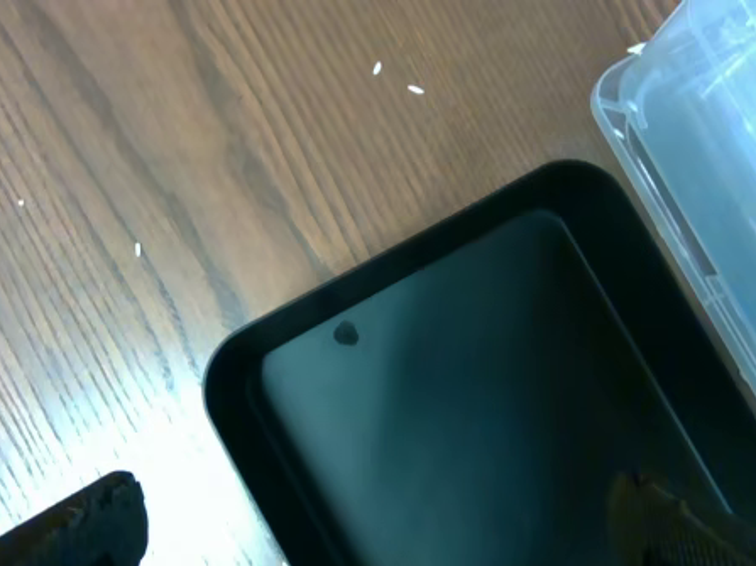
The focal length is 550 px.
Is the black tray located at [435, 404] at a distance of less than 210mm from the tips of the gripper fingers?
A) Yes B) No

A) Yes

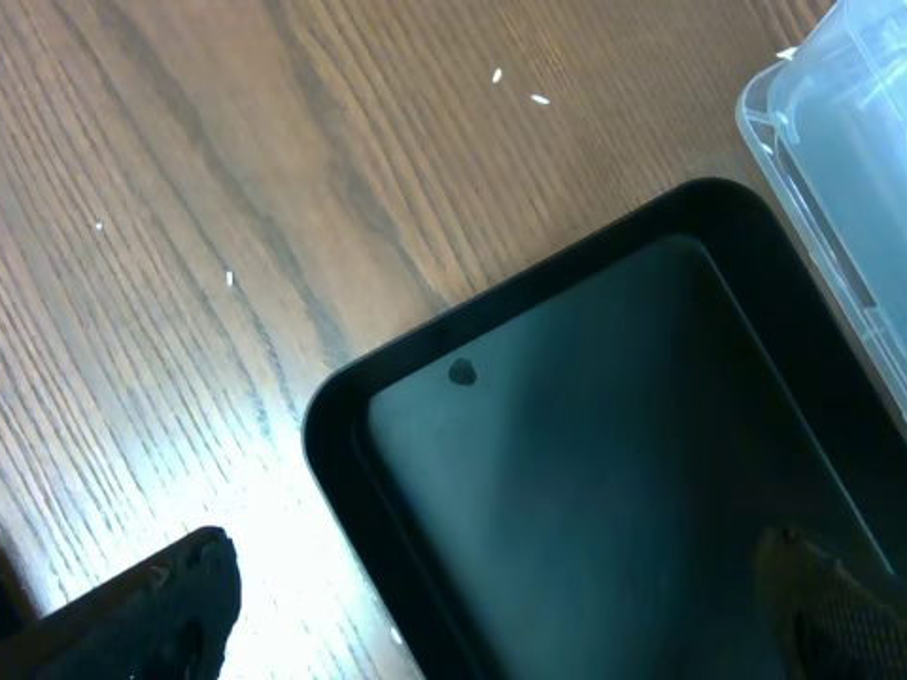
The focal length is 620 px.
Is the black tray located at [562, 450] at a distance of less than 90mm from the tips of the gripper fingers?
A) No B) Yes

A) No

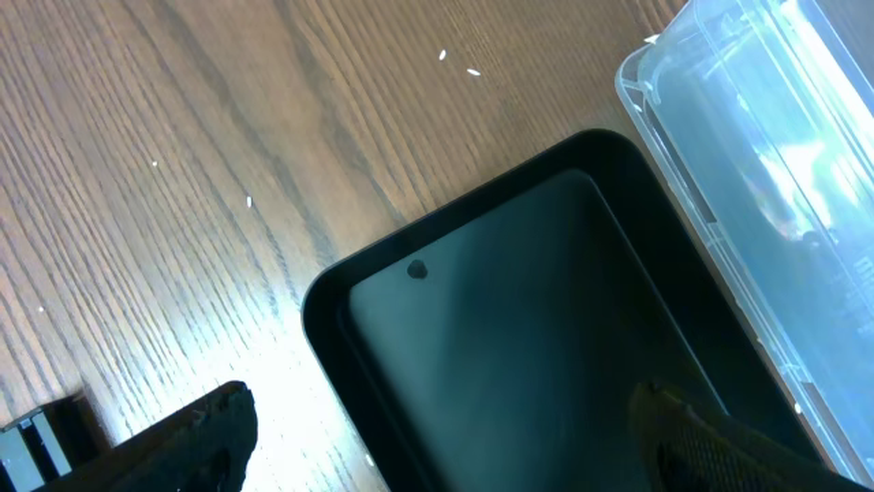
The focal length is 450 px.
Is the black tray located at [493, 325] at a distance of less than 100mm from the tips of the gripper fingers?
A) No B) Yes

A) No

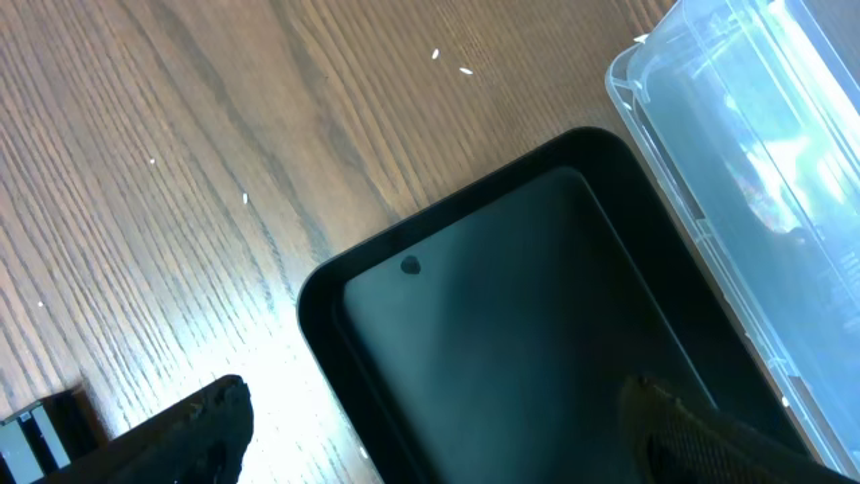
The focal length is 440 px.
Is the black tray located at [527, 296] at a distance of less than 100mm from the tips of the gripper fingers?
A) Yes B) No

B) No

